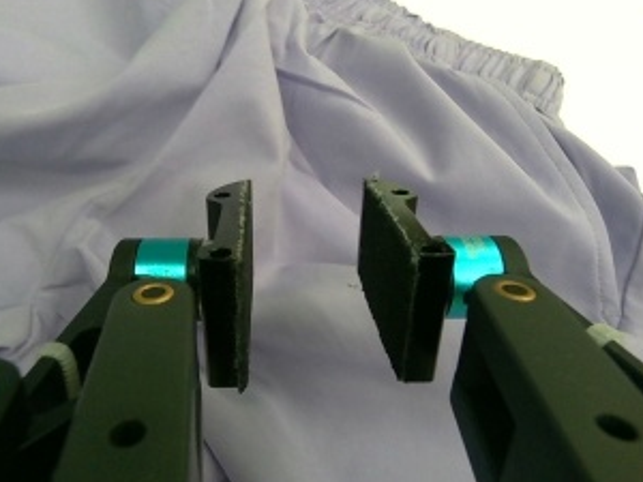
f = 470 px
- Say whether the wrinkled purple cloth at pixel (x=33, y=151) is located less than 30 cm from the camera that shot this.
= Yes.
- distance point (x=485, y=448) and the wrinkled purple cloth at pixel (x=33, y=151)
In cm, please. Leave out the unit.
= 16.8
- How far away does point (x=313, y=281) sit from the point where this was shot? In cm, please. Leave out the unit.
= 15.7
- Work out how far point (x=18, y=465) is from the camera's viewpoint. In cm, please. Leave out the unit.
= 5.0
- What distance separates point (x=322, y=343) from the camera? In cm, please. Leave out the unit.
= 14.4
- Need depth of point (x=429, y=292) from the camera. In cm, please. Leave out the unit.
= 8.7
